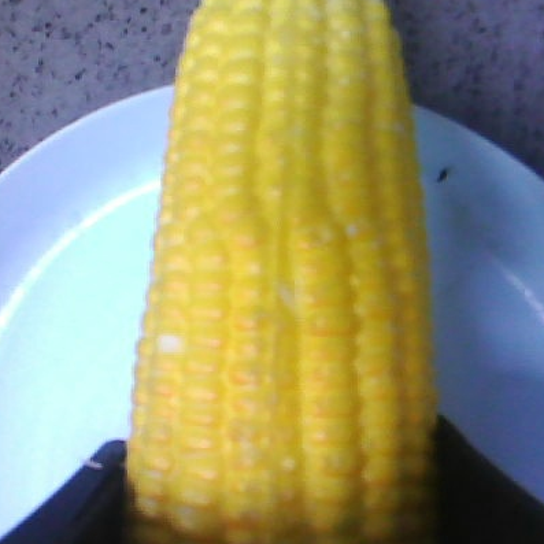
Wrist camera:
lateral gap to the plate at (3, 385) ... left by 7.2 cm
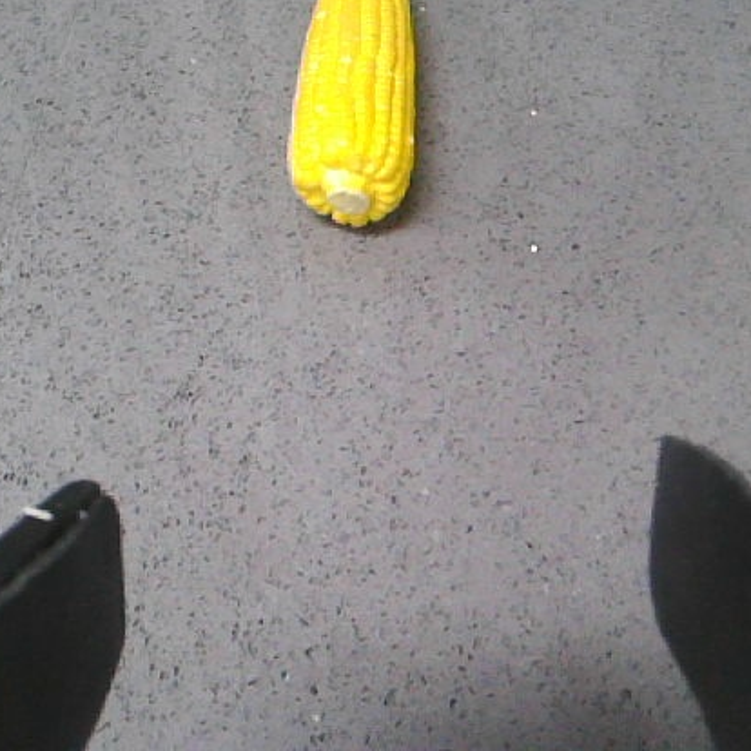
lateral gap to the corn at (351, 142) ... left by 1.4 cm
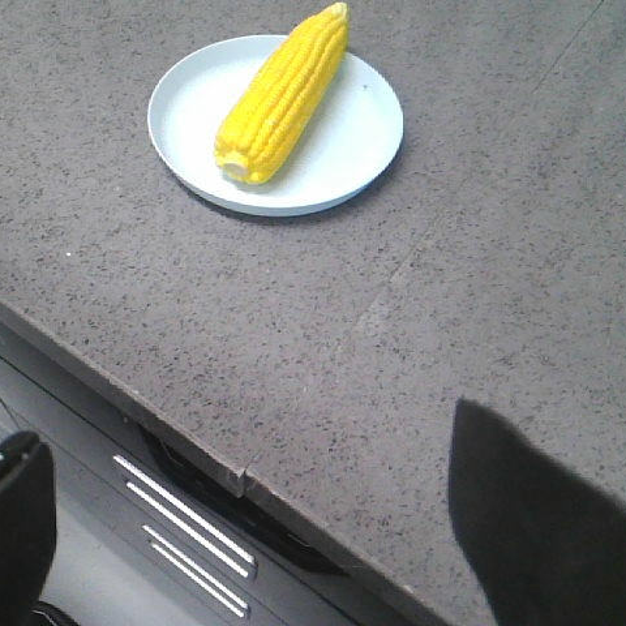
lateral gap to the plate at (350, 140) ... right by 7.3 cm
